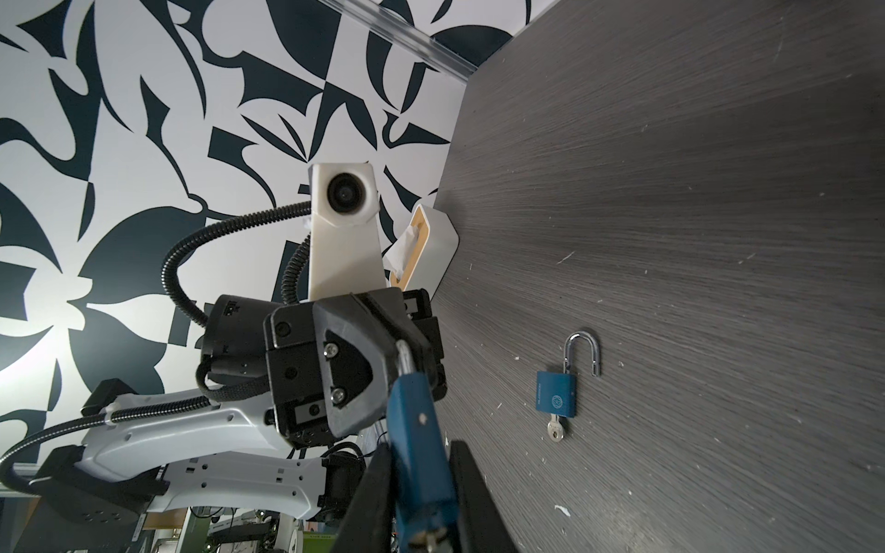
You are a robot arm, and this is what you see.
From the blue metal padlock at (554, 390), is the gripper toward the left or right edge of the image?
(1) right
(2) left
(2) left
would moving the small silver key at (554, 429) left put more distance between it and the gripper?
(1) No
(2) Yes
(1) No
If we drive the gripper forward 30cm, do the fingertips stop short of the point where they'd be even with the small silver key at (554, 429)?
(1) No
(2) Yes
(1) No
